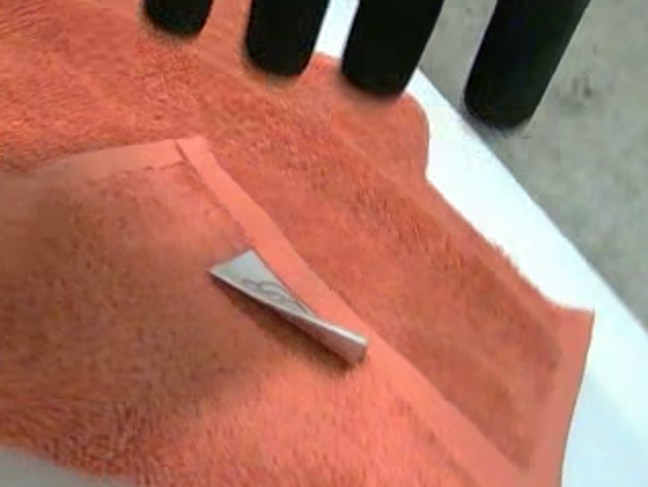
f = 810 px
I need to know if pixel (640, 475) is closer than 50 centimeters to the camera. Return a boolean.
True
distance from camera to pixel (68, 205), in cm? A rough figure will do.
23
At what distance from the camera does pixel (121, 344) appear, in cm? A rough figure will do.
21
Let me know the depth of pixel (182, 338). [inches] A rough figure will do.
9
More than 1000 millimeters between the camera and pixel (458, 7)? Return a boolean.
False
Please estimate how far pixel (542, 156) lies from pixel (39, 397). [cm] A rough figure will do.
51
